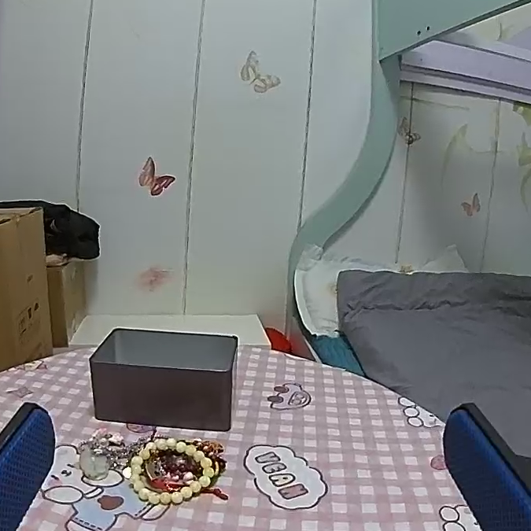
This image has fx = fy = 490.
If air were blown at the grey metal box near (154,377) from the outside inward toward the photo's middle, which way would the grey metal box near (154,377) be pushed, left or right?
Right.
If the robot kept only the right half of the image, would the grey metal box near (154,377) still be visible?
No.
